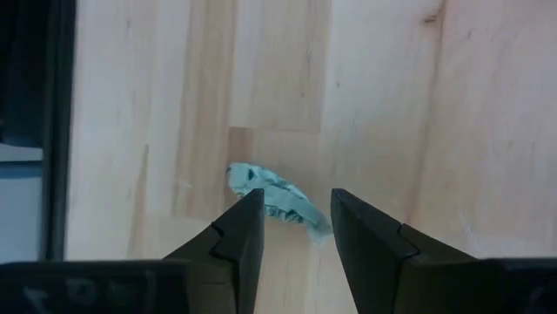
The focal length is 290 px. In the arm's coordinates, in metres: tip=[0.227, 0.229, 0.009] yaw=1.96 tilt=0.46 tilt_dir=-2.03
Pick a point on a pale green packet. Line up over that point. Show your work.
Pale green packet: at (289, 206)
Going straight down, the gripper lands at: (310, 198)
Offset right in the image ≈ -0.009 m
Offset up in the image ≈ -0.003 m
Image right, in the arm's axes = (cos(yaw), sin(yaw)) = (cos(1.96), sin(1.96)) = (-0.379, 0.925)
Image up, in the arm's axes = (-sin(yaw), cos(yaw)) = (-0.925, -0.379)
Move = offset right · image right + offset up · image up = -0.009 · (-0.379, 0.925) + (-0.003) · (-0.925, -0.379) = (0.006, -0.007) m
Goal = tip + move = (0.227, 0.229) + (0.006, -0.007) = (0.233, 0.222) m
Length of the move = √(0.006² + (-0.007)²) = 0.009 m
Lined up already (within 0.02 m)? 0.009 < 0.02, so yes
